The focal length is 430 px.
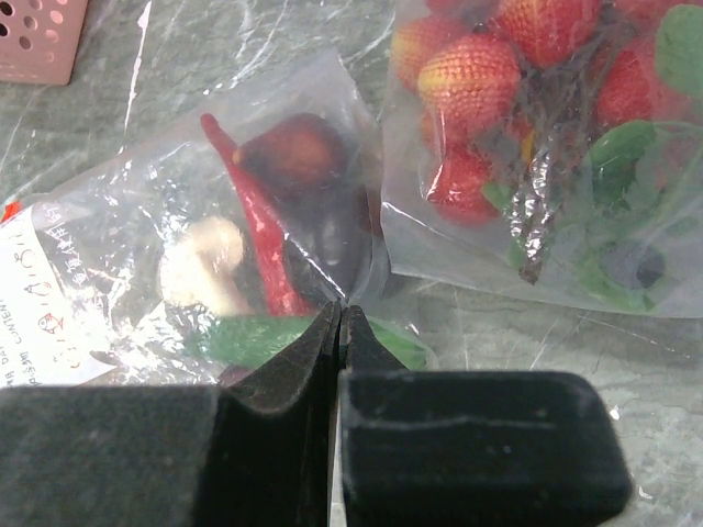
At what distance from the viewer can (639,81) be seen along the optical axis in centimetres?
14.5

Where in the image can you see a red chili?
[255, 225]

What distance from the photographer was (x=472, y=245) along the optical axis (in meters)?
0.165

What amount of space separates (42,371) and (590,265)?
0.810 feet

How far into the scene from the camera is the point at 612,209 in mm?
148

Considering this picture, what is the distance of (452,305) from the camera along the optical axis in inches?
8.97

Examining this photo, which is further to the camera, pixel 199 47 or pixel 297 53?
pixel 199 47

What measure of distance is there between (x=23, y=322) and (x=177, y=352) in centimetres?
7.1

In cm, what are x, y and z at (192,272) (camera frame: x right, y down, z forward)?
(-9.5, 0.7, 24.4)

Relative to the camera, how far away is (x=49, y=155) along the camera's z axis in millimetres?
343

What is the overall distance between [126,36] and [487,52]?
29.8 cm

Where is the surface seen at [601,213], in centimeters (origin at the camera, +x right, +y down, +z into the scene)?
(8.4, -1.6, 14.9)

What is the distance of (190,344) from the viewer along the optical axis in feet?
0.765

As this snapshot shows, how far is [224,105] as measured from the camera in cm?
28.8

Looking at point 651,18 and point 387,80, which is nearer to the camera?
point 651,18

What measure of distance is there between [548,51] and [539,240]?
0.067m

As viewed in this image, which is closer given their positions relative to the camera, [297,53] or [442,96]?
[442,96]

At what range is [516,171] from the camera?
0.513 feet
